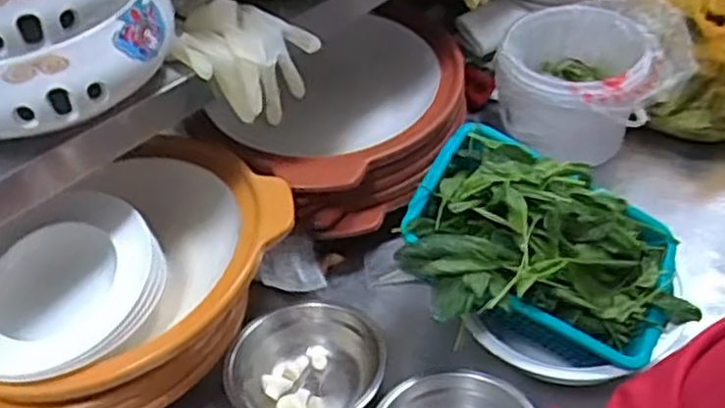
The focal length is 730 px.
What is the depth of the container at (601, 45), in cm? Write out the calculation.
Edges: (576, 3), (576, 162)
Physical span ≈ 23.9 cm
Span in pixels = 162 − 3 = 159 px
Depth = focal length × physical span ÷ span in pixels = 730 × 23.9 ÷ 159 = 109.7 cm
